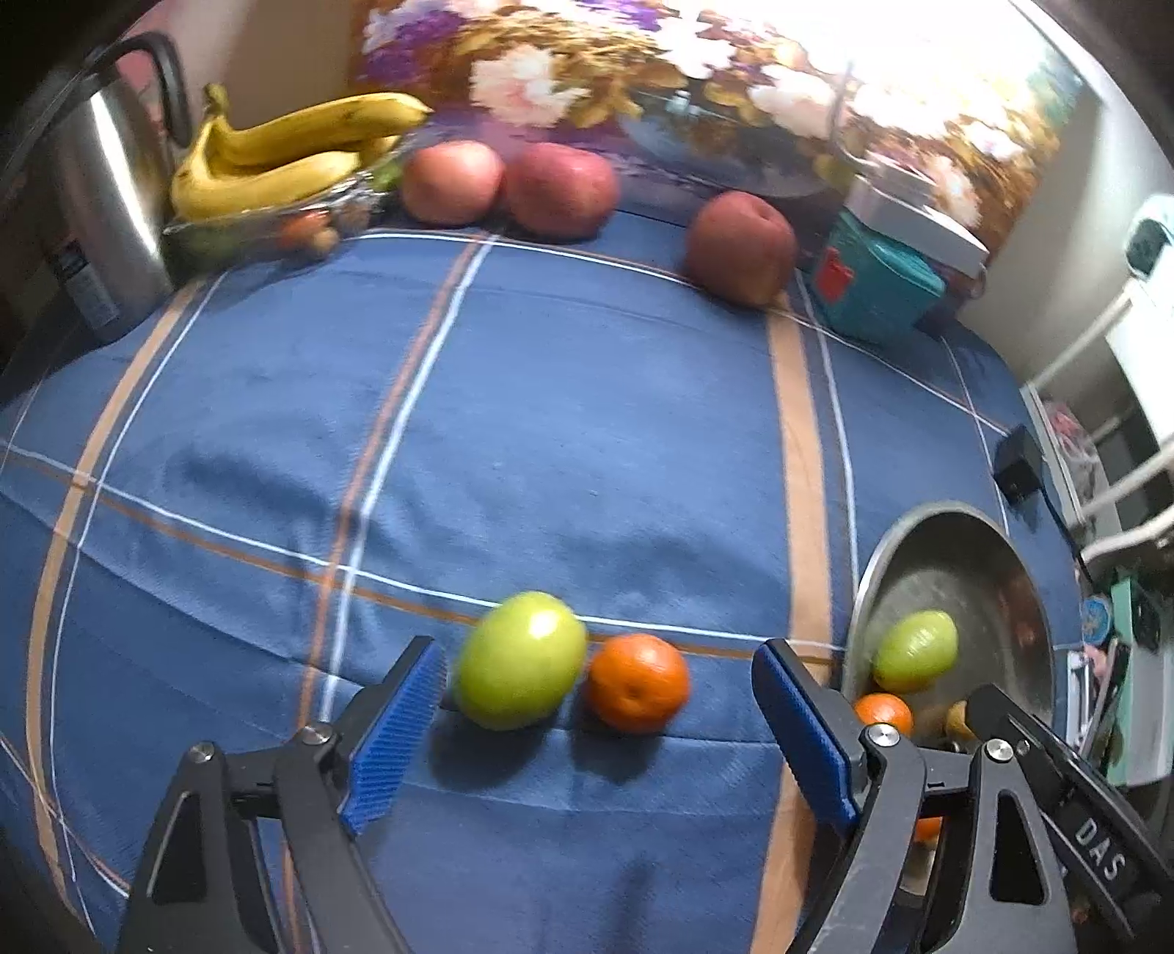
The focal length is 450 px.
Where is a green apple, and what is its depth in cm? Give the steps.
Position in the image: (523, 657)
Opposite edges: (472, 631), (566, 693)
Apparent size = sqrt((566 - 472)**2 + (693 - 631)**2) = 113 px
Actual size ~ 3.7 cm
Distance from the camera = focal length * actual size / apparent size = 450 * 3.7 / 113 = 14.7 cm
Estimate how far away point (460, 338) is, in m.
0.22
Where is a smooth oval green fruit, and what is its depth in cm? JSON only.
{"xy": [919, 647], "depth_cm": 16.5}
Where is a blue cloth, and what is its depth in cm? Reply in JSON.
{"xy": [328, 461], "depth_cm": 17.9}
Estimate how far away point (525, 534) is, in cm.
18.4
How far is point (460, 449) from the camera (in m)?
0.19
